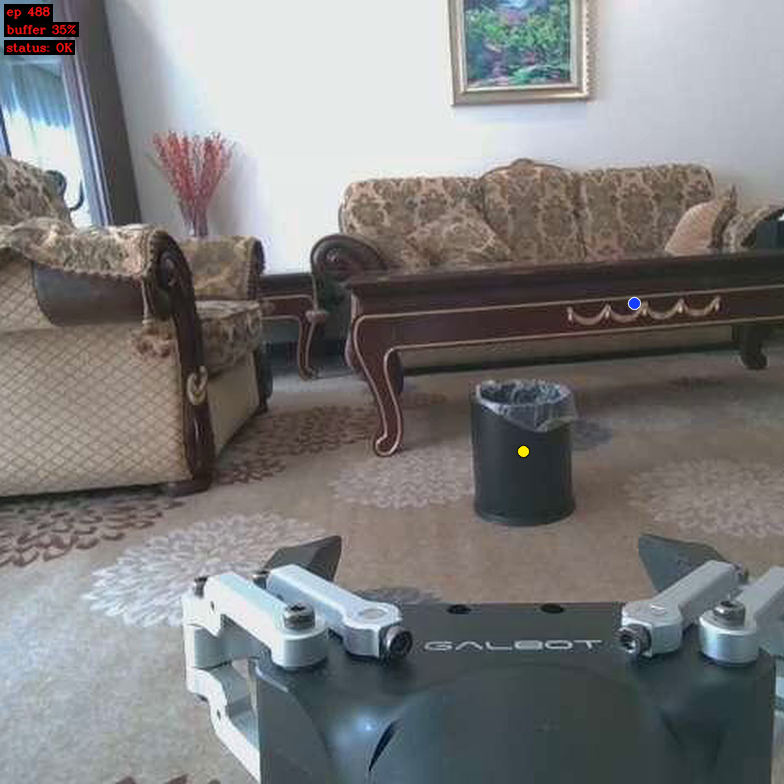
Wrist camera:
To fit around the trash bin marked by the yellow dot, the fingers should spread 21 cm.
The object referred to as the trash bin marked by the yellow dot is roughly 32 cm long.
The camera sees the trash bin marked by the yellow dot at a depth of 131 cm.
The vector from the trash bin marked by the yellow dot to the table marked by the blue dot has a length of 76 cm.
